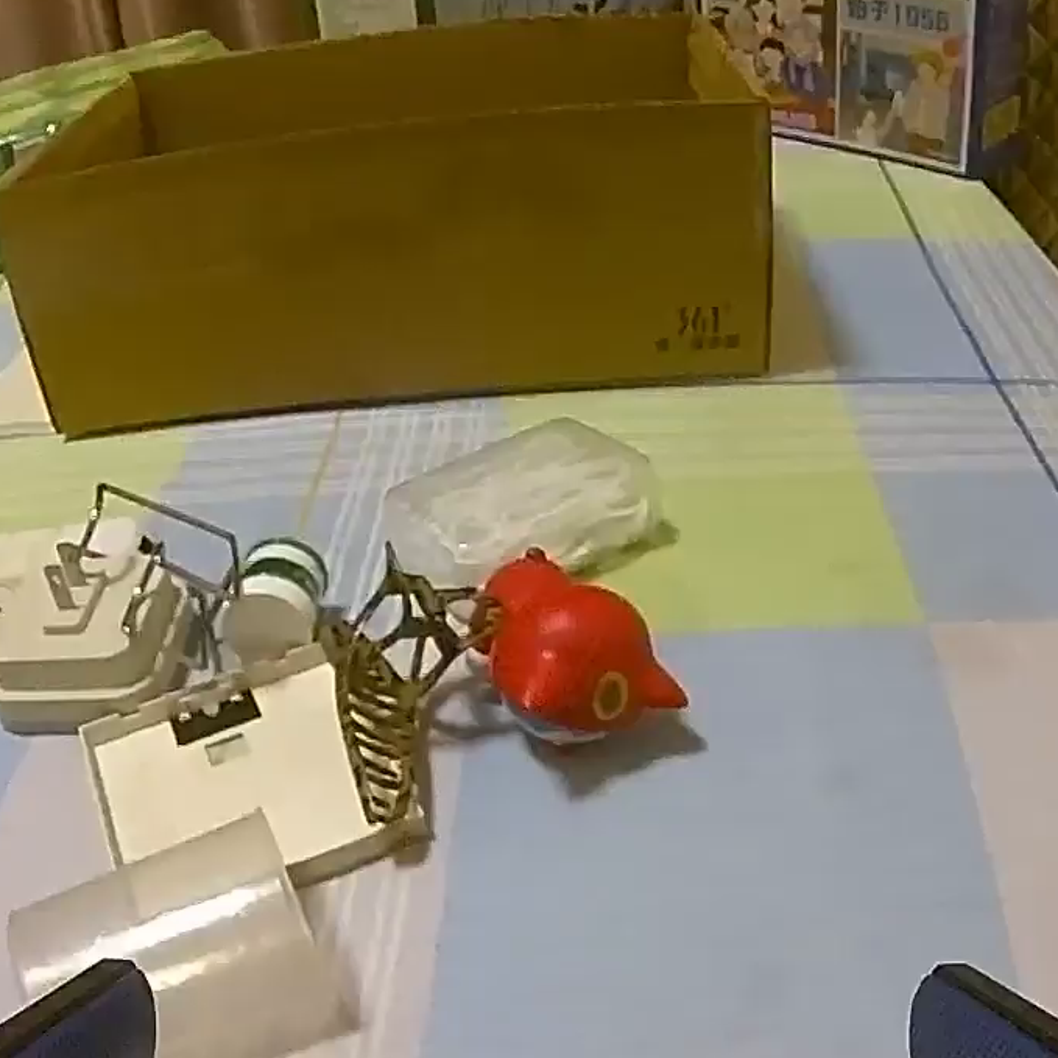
The physical width of the red bird toy comes out to four centimetres.
The scene depth at the brown cardboard box seen at (469, 209) is forty-five centimetres.
